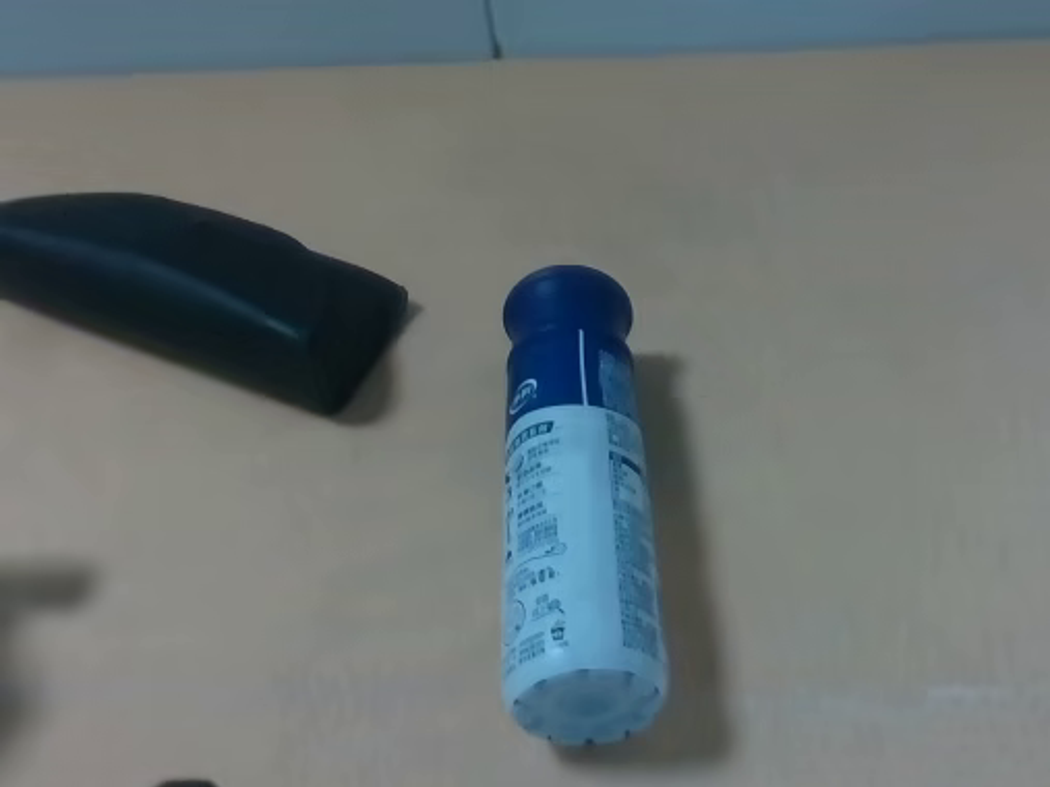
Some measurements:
(1) I need the width of the bottle.
(a) 23mm
(b) 48mm
Solution: b
(2) Is the bottle nearer to the camera than the table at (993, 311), or the other way round?
(a) the table
(b) the bottle
Solution: b
(3) How long would a straight line from the table to the bottle at (580, 533) be?
(a) 2180mm
(b) 513mm
(c) 249mm
(d) 1057mm
Solution: c
